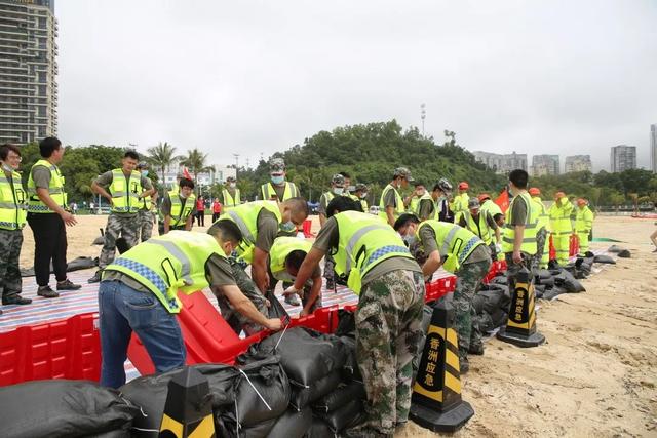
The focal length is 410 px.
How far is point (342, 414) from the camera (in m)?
2.397
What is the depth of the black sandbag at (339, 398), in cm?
237.9
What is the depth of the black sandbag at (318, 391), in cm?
215.2
